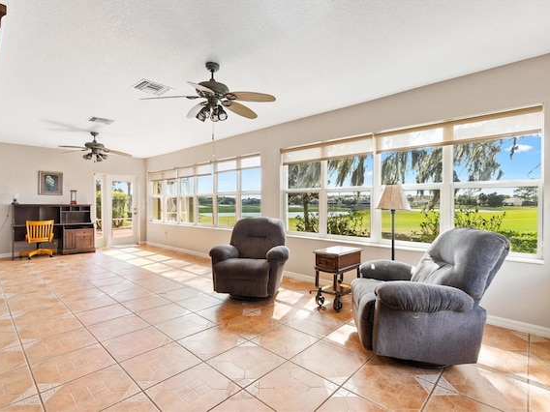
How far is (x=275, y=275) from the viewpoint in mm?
3627

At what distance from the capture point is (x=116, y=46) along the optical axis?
261 cm

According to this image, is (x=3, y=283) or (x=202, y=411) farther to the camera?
(x=3, y=283)

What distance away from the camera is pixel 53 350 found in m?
2.46

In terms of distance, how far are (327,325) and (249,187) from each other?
3.37m

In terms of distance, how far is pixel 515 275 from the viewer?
2.87m

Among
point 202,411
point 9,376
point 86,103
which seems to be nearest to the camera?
point 202,411

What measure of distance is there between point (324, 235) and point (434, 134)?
203cm

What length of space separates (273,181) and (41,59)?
11.1 feet

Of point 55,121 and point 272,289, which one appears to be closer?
point 272,289

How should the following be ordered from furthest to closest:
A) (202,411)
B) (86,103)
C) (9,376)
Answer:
(86,103) → (9,376) → (202,411)

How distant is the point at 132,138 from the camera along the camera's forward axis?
19.8 feet

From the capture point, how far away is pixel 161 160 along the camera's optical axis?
8049mm

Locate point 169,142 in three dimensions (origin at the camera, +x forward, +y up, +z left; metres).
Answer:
(6.52, 1.40, 2.33)

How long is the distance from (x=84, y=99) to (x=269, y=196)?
3.02m

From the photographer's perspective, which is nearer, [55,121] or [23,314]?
[23,314]

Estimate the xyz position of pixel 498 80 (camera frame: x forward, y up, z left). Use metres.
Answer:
(2.99, 1.26, -2.24)

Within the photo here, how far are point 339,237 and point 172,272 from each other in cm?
294

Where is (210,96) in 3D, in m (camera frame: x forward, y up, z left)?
(2.81, 1.05, 0.62)

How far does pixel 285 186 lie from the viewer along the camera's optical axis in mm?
5103

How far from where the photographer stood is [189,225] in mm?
7146

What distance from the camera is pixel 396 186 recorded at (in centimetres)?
325

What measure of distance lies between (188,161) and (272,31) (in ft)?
17.1
